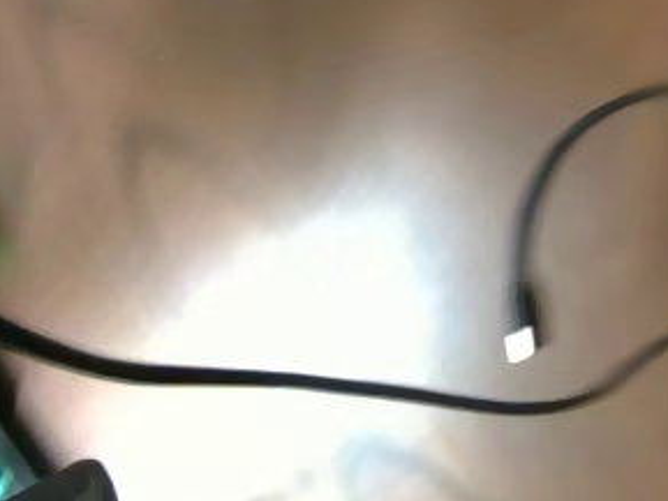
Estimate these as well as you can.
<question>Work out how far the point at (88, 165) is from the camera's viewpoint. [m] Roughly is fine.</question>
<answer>I'd say 0.44 meters.</answer>
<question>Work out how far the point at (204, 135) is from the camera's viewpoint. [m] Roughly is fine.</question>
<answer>I'd say 0.41 meters.</answer>
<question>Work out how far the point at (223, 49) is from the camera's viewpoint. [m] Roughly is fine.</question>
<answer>I'd say 0.40 meters.</answer>
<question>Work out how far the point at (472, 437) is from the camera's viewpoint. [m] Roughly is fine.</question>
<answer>I'd say 0.37 meters.</answer>
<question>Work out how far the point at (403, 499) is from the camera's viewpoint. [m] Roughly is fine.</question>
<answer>I'd say 0.39 meters.</answer>
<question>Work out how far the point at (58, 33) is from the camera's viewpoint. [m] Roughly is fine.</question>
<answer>I'd say 0.44 meters.</answer>
